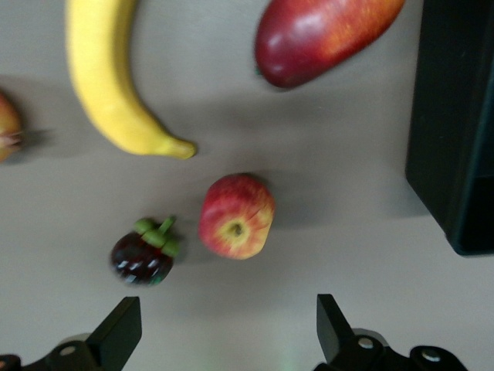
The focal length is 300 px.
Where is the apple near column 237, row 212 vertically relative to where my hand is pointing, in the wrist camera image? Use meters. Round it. up 0.04
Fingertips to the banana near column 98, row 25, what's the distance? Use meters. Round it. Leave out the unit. 0.21
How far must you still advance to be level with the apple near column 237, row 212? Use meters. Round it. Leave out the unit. 0.09
